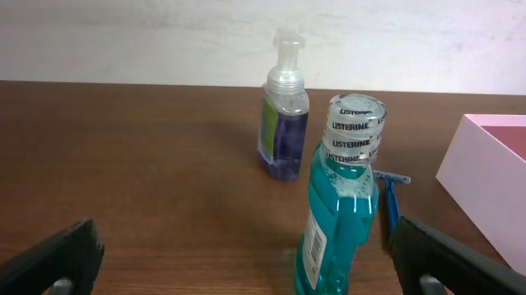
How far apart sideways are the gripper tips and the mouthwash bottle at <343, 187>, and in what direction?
right 5.5 centimeters
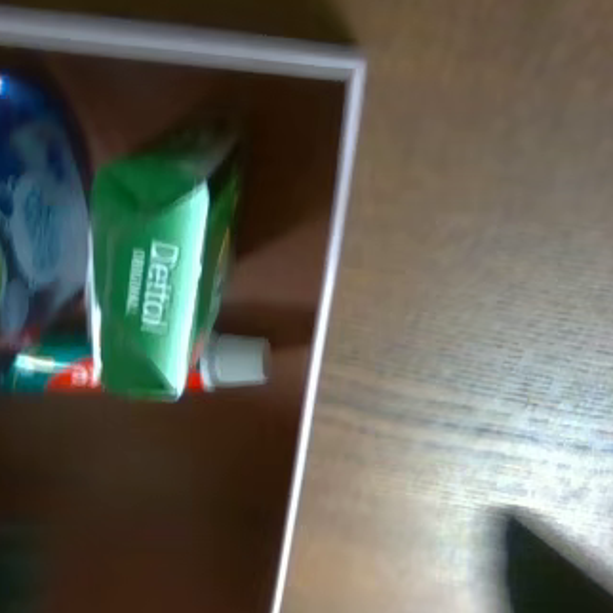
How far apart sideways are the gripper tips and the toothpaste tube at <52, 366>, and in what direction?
left 7.7 centimeters
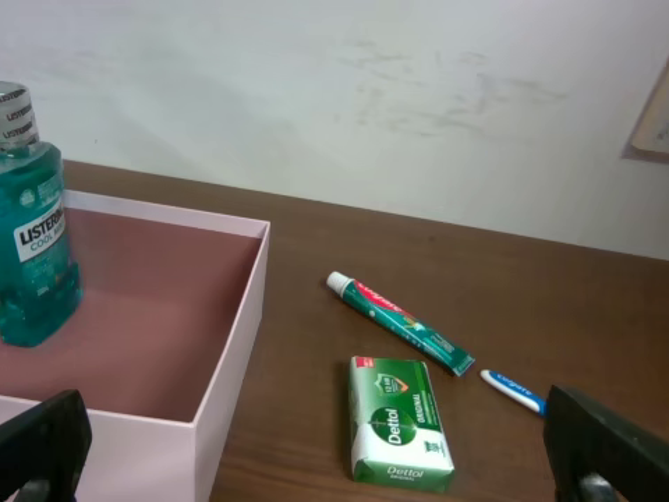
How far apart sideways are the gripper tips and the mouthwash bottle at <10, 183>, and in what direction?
left 17.6 centimeters
